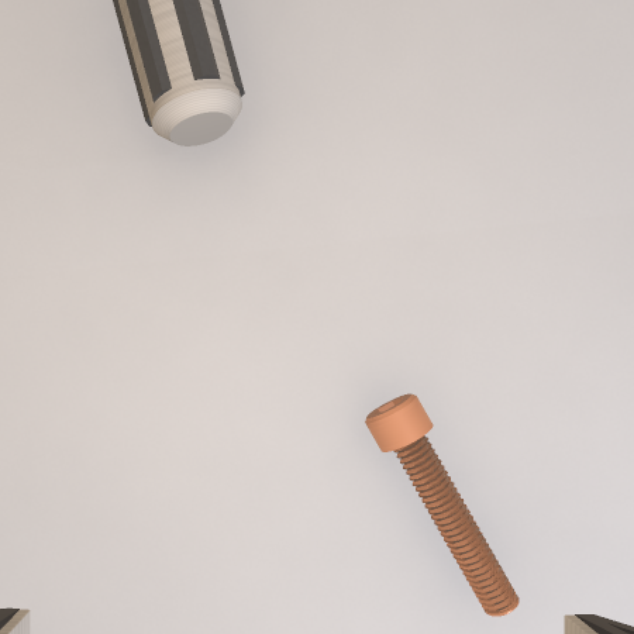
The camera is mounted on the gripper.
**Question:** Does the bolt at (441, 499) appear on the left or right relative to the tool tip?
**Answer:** From what I can see, right.

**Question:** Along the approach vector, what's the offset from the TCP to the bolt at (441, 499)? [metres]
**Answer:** Close to 0.016 m.

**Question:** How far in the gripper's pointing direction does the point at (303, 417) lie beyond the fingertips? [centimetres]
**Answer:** Something like 2.6 cm.

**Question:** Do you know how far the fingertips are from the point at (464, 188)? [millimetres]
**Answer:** My estimate: 101 mm.

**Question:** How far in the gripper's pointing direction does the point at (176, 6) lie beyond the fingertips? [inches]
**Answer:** The point at (176, 6): 0.3 in.

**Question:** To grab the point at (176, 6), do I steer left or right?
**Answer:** I'm going with left.

